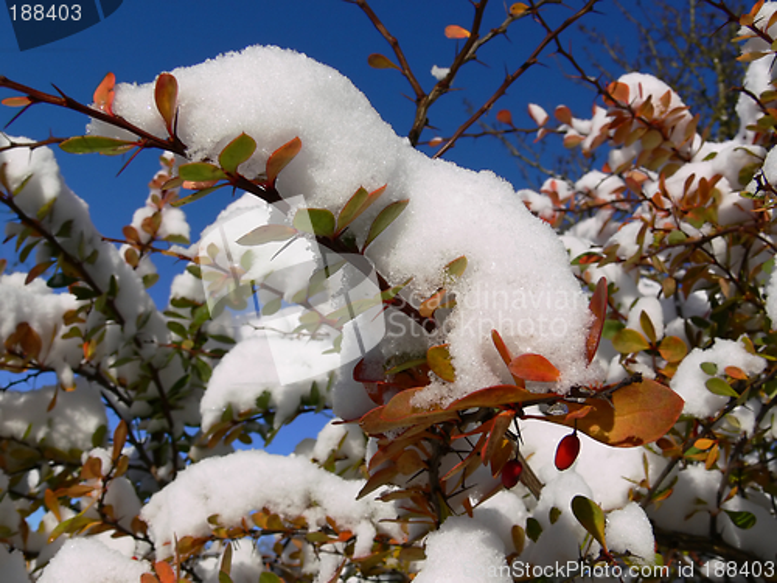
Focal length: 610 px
Looking at this photo, what's the depth of the green leaf @ [95, 145]? In meters, please.

~0.16 metres

Looking at this photo, what's the depth of the orange leaf @ [627, 415]? In meters, please.

~0.15 metres

Looking at this photo, what's the depth of the point at [195, 95]? In meters, please.

~0.16 metres

Looking at this photo, what's the depth of the point at [330, 151]? In meters, please.

~0.17 metres

Looking at this photo, what's the depth of the point at [299, 89]? In meters, please.

~0.16 metres

Looking at this photo, what's the depth of the point at [423, 328]? In meters, please.

~0.18 metres

How much is the distance from the orange leaf @ [627, 415] to the green leaf @ [95, 145]? In meters, please.

~0.15 metres

